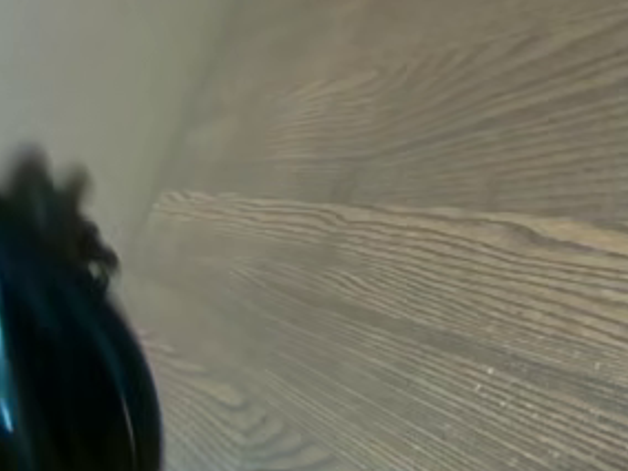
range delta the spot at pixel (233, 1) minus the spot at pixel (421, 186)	54.7 cm
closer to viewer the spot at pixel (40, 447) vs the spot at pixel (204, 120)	The spot at pixel (40, 447)
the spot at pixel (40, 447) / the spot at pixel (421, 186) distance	38.8 cm
